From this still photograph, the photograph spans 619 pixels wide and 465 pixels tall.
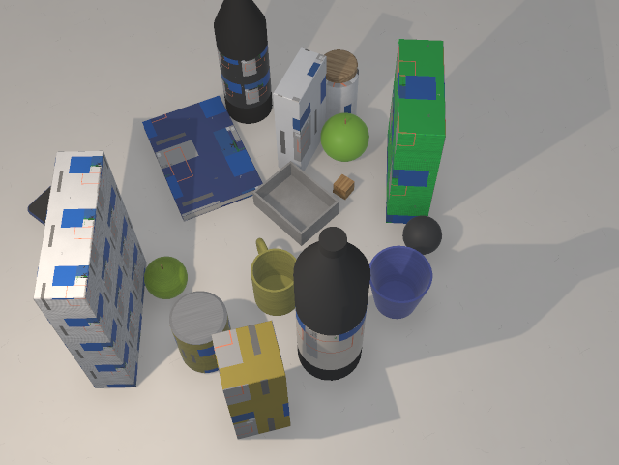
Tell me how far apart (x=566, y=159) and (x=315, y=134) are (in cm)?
39.5

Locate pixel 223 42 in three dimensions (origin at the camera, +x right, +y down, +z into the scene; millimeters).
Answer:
(-122, -272, 1180)

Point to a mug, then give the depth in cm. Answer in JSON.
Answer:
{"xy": [273, 276], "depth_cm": 119.1}

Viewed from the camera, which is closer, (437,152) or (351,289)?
(351,289)

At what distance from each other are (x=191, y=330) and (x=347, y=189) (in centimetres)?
34.6

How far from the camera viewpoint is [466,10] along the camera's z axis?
1.45 meters

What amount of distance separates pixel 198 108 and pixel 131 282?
1.180 feet

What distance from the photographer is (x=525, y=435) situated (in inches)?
42.39

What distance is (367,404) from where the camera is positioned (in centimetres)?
109.9

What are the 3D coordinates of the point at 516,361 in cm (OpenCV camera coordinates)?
(28.3, 17.6, 112.7)

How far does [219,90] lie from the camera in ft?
4.49

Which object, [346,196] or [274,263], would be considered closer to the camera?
[274,263]

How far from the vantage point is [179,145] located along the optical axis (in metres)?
1.29

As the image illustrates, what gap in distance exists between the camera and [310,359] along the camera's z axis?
107.2cm

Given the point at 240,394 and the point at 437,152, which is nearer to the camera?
the point at 240,394

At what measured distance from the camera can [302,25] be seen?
4.720 ft

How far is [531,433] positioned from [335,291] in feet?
1.22

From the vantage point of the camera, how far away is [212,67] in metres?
1.39
